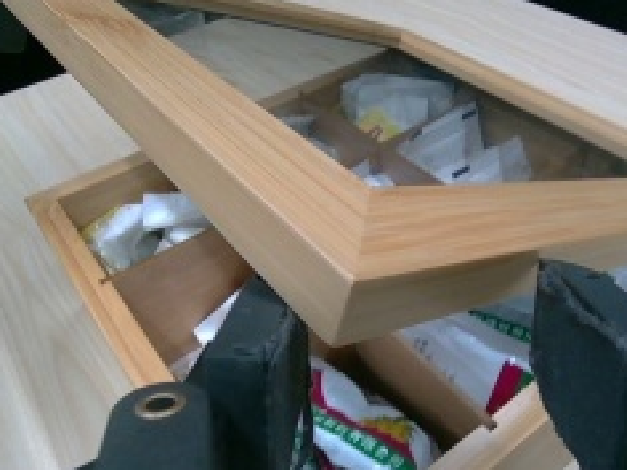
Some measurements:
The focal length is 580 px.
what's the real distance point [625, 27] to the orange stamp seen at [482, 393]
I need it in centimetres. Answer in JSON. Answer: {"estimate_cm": null}
Point [508, 312] is how far from the camera? I need it in centimetres. Answer in JSON. Answer: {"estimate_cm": 19.6}
i need the depth for point [487, 452]
I need it in centimetres. Answer in JSON. Answer: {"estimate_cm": 16.1}
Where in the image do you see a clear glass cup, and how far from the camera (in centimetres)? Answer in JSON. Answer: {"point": null, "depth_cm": null}
Give me the range from the camera to the lid seen at [341, 229]. I need it in centimetres. Answer in JSON. Answer: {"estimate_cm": 8.4}
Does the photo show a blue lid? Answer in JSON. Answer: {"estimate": false}
What's the distance between point [508, 407] and the green-and-white packet seen at [367, 442]? I need it in centimetres. Answer in JSON. Answer: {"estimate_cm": 4.5}
